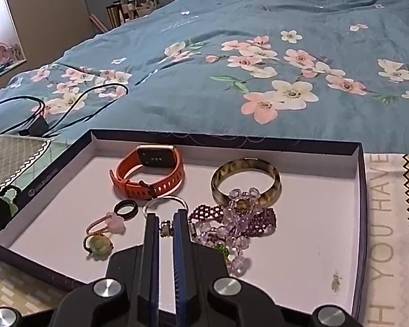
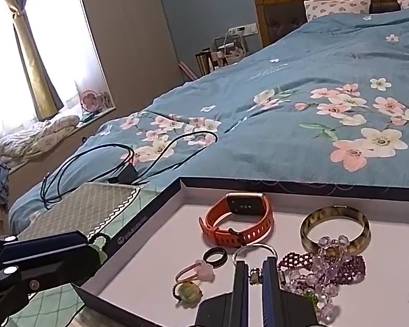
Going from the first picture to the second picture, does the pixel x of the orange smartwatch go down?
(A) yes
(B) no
(B) no

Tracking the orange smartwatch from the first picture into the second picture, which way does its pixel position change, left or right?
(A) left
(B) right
(B) right

